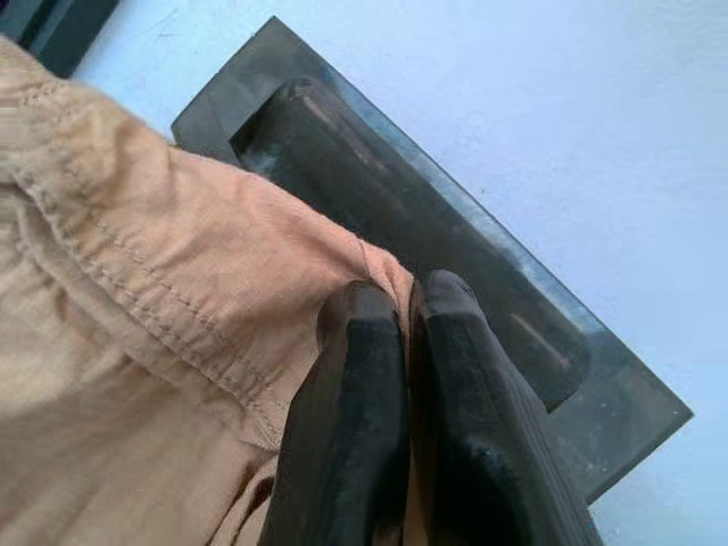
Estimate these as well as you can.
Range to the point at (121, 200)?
Approximately 8.3 centimeters.
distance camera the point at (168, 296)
It's about 8.7 centimeters away.
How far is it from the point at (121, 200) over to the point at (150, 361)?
That's roughly 3.2 centimeters.
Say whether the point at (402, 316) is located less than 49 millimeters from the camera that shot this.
no
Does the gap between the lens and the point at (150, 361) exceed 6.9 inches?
no
